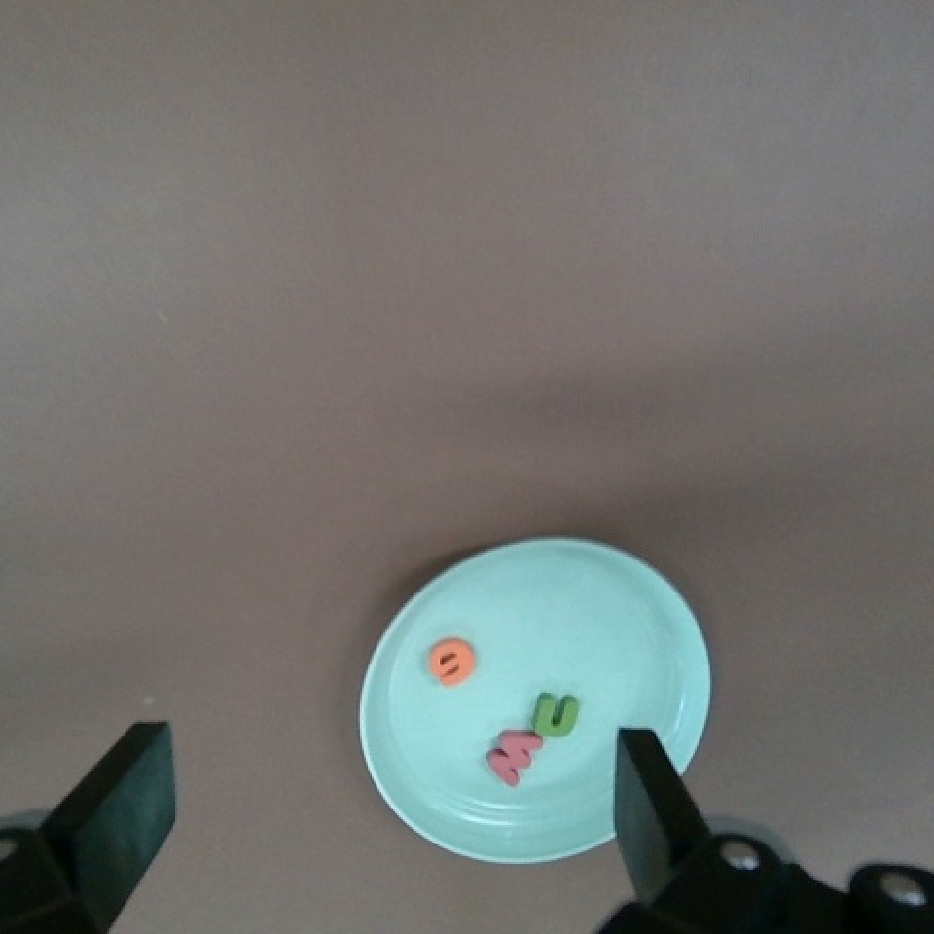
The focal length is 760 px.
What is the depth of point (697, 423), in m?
0.418
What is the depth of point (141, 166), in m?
0.355
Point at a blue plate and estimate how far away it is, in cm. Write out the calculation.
Location: (559, 617)
Edges: (405, 822), (659, 575)
Size in the image = sqrt((659 - 405)^2 + (822 - 575)^2) = 354 px
Actual size: about 19.9 cm
Depth = focal length * actual size / size in the image = 760 * 19.9 / 354 = 42.7 cm
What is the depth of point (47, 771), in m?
0.415
